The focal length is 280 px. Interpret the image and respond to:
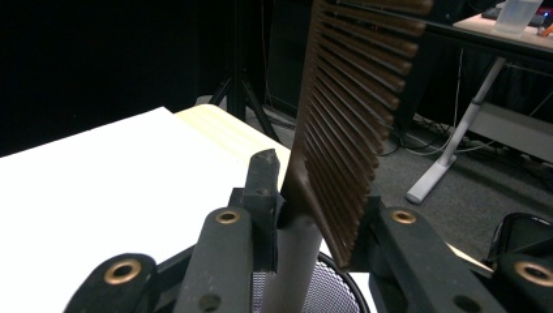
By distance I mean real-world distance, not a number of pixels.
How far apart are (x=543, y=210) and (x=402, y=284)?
1.768 meters

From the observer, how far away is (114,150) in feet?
1.276

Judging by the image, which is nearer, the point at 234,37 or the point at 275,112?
the point at 234,37

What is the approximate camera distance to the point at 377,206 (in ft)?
0.254

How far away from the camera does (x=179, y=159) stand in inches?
15.23

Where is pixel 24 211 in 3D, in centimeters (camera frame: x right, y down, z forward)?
(-26.6, 5.9, 29.8)

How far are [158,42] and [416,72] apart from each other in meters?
1.158

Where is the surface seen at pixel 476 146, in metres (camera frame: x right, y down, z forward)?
(1.125, -0.051, 1.578)

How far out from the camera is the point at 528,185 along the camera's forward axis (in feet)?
4.755

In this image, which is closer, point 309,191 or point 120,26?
point 309,191

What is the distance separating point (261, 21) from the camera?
142.2 centimetres

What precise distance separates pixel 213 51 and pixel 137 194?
129.2 centimetres

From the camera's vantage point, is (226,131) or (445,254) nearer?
(445,254)

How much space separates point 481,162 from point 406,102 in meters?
0.603

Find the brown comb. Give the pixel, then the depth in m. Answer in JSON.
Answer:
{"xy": [352, 118], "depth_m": 0.069}

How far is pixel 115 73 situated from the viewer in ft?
3.394

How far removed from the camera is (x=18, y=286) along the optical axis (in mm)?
239

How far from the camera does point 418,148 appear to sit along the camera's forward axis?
64.75 inches
